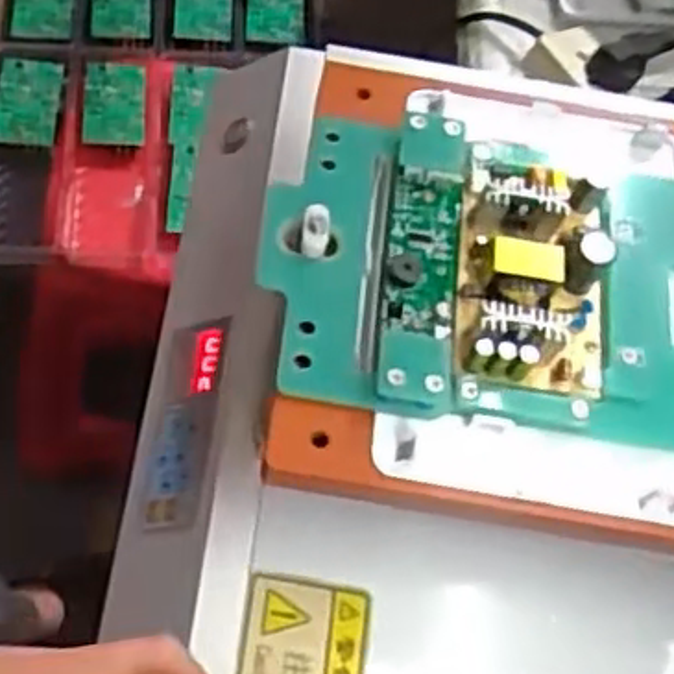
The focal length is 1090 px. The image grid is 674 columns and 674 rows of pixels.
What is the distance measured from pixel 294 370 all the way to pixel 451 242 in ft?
0.296

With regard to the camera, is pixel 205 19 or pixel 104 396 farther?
pixel 104 396

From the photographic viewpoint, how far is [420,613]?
18.67 inches

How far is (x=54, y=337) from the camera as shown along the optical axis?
1228 millimetres

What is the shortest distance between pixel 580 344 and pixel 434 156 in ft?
0.329

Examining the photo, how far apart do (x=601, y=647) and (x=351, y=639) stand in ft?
0.346

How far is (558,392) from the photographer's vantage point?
447 mm

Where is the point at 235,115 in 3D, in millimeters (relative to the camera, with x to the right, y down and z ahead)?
(-55, -121, 589)

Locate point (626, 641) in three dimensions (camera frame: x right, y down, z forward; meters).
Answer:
(0.121, 0.128, 0.483)

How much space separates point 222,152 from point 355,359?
193mm

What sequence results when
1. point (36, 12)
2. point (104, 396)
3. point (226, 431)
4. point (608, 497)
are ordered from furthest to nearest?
1. point (104, 396)
2. point (36, 12)
3. point (226, 431)
4. point (608, 497)

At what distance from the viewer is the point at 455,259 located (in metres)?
0.466

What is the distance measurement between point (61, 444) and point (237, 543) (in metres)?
0.875

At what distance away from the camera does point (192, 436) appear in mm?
504

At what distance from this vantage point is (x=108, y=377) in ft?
4.108

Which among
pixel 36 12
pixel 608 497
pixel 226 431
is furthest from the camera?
pixel 36 12

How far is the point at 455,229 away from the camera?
47.1cm

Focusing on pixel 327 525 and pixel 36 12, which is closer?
pixel 327 525

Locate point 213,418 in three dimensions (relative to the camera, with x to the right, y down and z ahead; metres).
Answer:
(-0.057, 0.037, 0.503)

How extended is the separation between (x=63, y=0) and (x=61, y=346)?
0.386m

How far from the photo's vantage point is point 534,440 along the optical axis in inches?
17.38

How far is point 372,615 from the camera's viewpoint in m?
0.472
